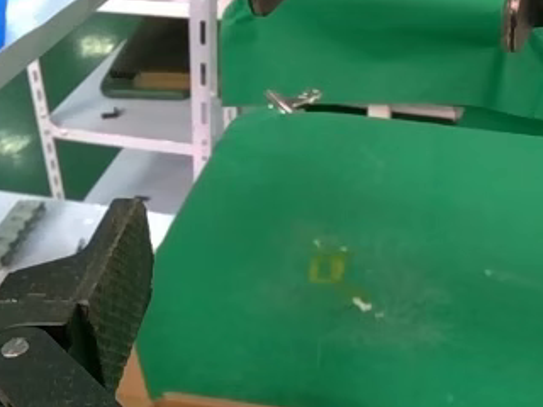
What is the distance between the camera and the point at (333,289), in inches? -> 26.3 inches
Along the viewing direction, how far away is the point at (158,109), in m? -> 1.832 meters
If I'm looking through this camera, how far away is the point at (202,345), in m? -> 0.617 meters
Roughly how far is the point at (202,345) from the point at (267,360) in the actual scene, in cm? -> 5.6 centimeters
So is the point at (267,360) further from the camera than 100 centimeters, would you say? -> Nope
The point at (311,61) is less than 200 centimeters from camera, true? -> Yep
